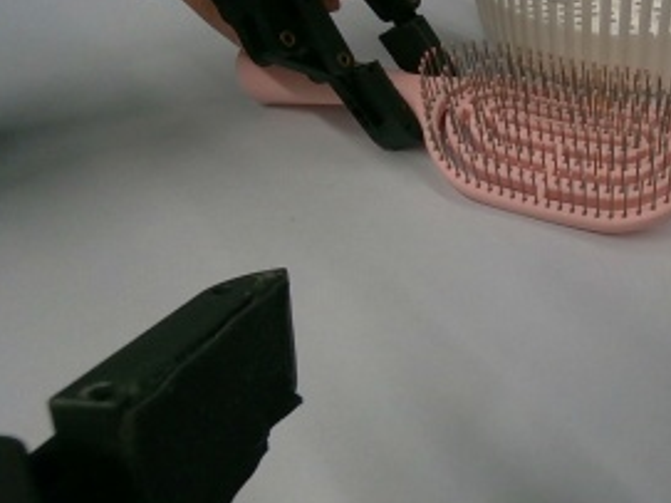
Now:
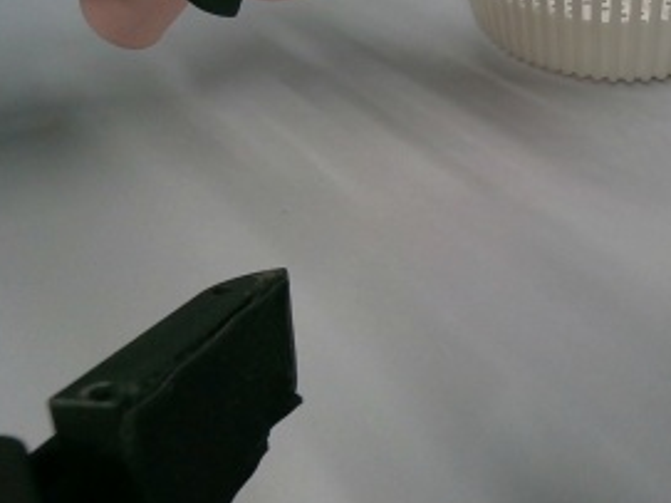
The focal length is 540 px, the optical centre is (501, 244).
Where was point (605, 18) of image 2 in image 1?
[613, 31]
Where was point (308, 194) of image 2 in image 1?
[315, 205]
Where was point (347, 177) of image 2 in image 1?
[355, 188]
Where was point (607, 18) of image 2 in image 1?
[616, 31]
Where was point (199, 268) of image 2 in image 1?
[205, 278]
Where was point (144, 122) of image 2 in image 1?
[153, 132]
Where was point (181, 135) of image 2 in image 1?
[190, 145]
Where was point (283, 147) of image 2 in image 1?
[291, 158]
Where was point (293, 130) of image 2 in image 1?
[301, 141]
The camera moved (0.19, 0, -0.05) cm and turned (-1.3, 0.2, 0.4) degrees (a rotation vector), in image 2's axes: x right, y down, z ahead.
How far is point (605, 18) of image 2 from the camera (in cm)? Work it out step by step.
Same point in image 1: (613, 31)
Lens distortion: small
Without the rotation = (613, 31) rotated by (1.3, -0.2, -0.4) degrees = (611, 16)
Parallax in x = 611 − 605 = 6 px, too small to triangulate
Depth ≈ 21.6 cm
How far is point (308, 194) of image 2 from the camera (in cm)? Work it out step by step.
Same point in image 1: (315, 205)
Lens distortion: small
Without the rotation = (315, 205) rotated by (1.3, -0.2, -0.4) degrees = (312, 194)
Parallax in x = 312 − 308 = 4 px, too small to triangulate
Depth ≈ 22.3 cm
